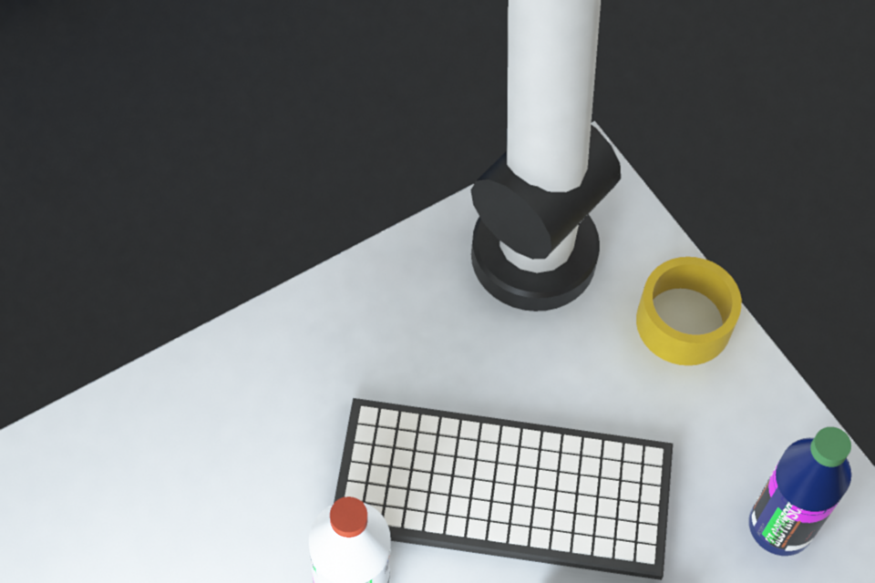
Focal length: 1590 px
how far is it the keyboard near (x=510, y=487) to pixel (x=504, y=6)
(in meters)
I'd say 1.29 m.
does the camera sit more than 1 m from the bottle near (x=802, y=492)
Yes
depth of pixel (x=504, y=6)
(in meters)
Looks like 2.56 m.
Quick check: how far is the bottle near (x=802, y=492) from pixel (x=500, y=150), in meters?
~1.19 m
how far between pixel (x=638, y=160) and pixel (x=684, y=25)
(in meters)
0.28 m or so.
